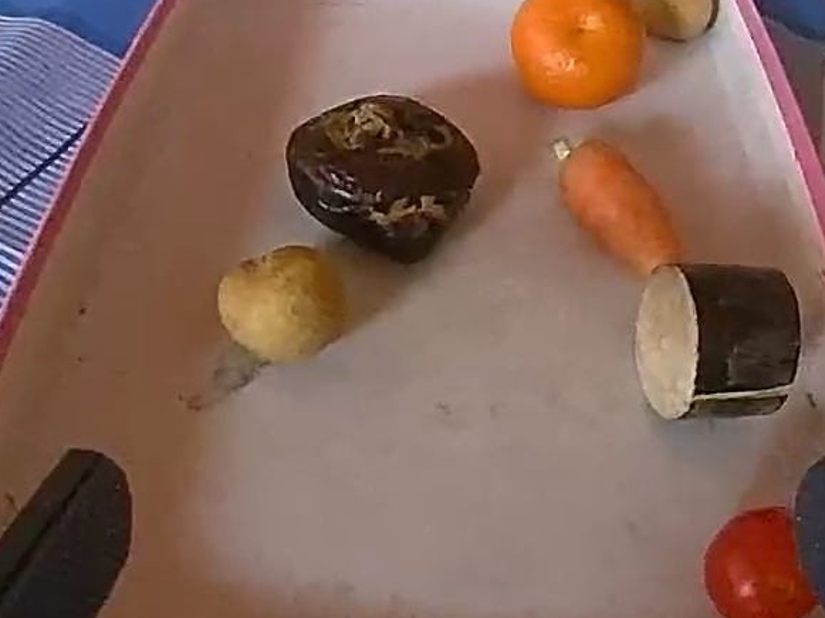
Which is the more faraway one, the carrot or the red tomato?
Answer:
carrot
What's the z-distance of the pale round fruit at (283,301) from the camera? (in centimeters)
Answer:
18.1
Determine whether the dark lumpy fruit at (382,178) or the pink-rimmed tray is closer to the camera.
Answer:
pink-rimmed tray
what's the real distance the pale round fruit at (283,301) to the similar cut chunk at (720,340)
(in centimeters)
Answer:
9.2
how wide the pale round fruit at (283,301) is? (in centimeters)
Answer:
2.7
